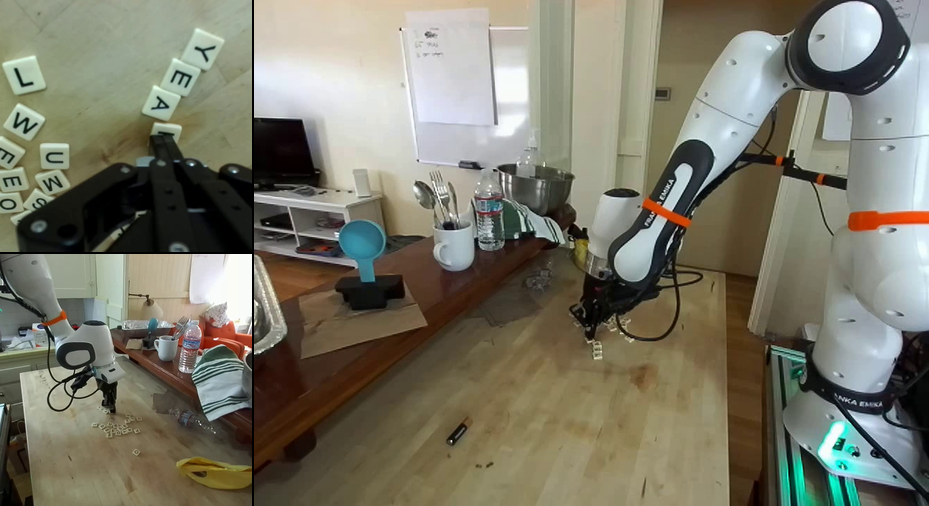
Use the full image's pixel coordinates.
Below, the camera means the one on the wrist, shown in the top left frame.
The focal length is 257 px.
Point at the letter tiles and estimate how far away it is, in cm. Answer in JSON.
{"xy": [24, 122], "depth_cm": 15.6}
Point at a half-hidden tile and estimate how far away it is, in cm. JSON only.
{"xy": [167, 128], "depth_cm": 17.0}
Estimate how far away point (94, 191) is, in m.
0.104
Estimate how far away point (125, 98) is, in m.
0.159
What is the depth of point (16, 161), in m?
0.170
